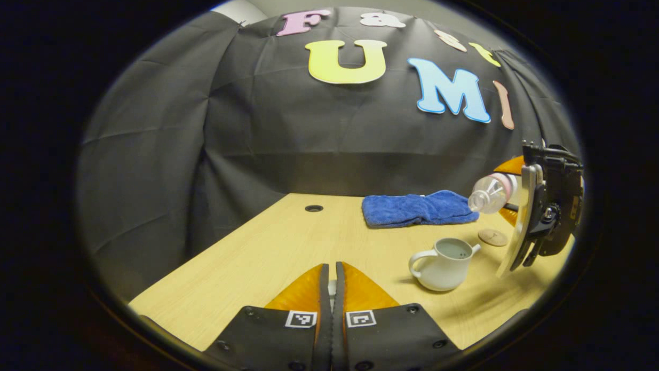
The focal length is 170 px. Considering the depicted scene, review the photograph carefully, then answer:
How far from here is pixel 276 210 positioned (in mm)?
518

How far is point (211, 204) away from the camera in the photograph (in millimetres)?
695

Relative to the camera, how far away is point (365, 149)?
1.943 ft

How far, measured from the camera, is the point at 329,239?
1.123 feet

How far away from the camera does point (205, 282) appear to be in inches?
6.57

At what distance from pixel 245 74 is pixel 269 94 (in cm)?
20.9

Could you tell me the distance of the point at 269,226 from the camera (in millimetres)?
398

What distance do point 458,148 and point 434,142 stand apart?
12.4cm

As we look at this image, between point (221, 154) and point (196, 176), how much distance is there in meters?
0.181

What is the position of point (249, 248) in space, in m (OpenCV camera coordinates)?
(-0.157, 0.140, 0.289)

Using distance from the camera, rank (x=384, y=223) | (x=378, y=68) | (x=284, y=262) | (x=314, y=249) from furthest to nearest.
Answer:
1. (x=378, y=68)
2. (x=384, y=223)
3. (x=314, y=249)
4. (x=284, y=262)

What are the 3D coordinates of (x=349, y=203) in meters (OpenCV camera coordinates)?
(0.070, 0.069, 0.585)

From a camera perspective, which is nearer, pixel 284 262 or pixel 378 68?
pixel 284 262

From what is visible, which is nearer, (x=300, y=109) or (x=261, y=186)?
(x=300, y=109)

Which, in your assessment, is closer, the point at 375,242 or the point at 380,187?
the point at 375,242

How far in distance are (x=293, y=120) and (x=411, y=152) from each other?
45.9cm

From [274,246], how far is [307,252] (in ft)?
0.227

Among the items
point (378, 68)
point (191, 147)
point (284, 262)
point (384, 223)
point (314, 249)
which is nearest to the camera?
point (284, 262)

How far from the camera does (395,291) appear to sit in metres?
0.183

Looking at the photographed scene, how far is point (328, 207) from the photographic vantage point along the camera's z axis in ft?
1.785

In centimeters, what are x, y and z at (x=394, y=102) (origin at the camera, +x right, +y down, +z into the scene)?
(24.1, -35.5, 54.0)

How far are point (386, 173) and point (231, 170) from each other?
0.645m

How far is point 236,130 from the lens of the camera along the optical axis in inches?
23.91
